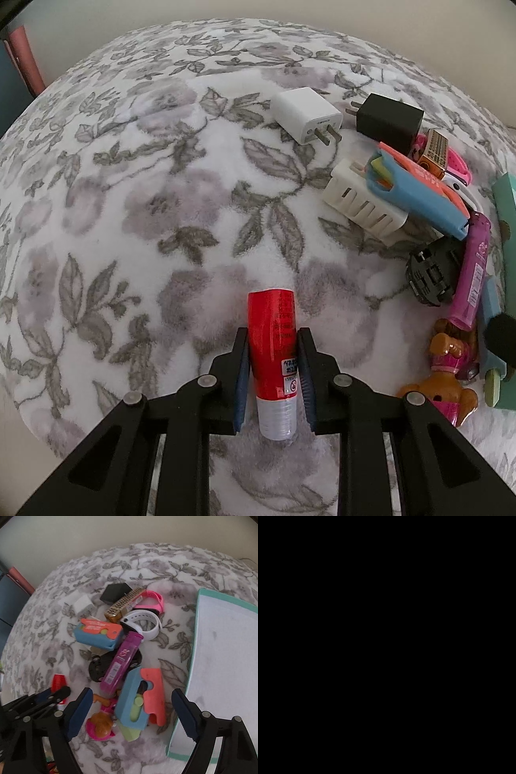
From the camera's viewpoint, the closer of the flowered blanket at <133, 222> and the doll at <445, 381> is the doll.
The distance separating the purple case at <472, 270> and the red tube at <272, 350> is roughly one hundred twenty millimetres.
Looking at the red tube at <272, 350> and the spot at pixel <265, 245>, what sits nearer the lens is the red tube at <272, 350>.
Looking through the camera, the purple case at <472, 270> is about ninety-eight millimetres away.
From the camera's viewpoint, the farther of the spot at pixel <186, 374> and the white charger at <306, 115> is the white charger at <306, 115>.
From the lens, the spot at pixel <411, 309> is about one hundred twenty-seven millimetres away.
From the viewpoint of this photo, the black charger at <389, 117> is one hundred fifty millimetres away.
